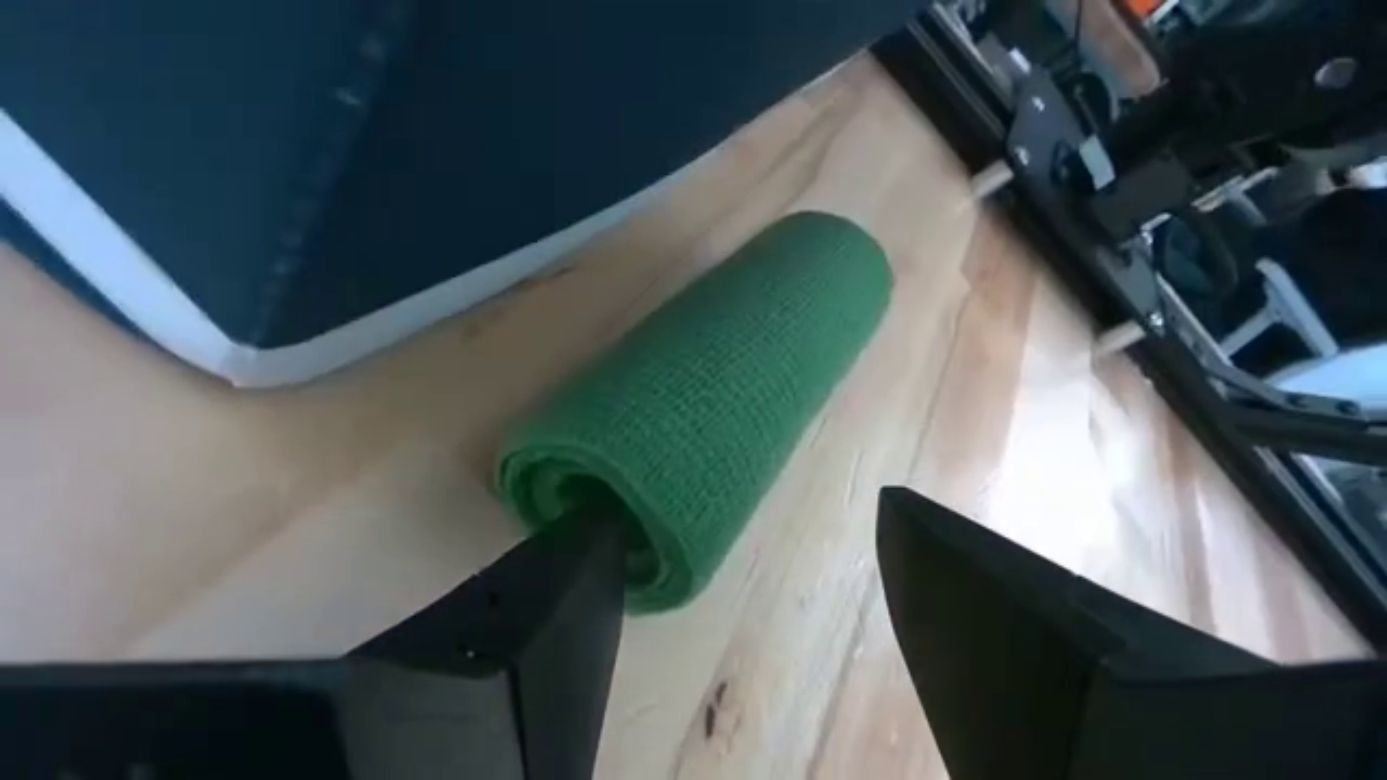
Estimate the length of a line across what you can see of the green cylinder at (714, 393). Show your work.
Real size ≈ 3.5 cm
Edges: (635, 327), (788, 455)
Size in the image = √((788 - 635)² + (455 - 327)²) = 199 px
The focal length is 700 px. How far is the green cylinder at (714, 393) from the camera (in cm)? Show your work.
Depth = focal length · real size / size in the image = 700 · 3.5 / 199 = 12.3 cm
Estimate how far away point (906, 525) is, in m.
0.093
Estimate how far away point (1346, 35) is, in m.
0.269
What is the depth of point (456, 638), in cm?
6.1
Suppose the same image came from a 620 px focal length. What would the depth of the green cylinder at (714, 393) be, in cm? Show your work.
Depth = focal length · real size / size in the image = 620 · 3.5 / 199 = 10.9 cm
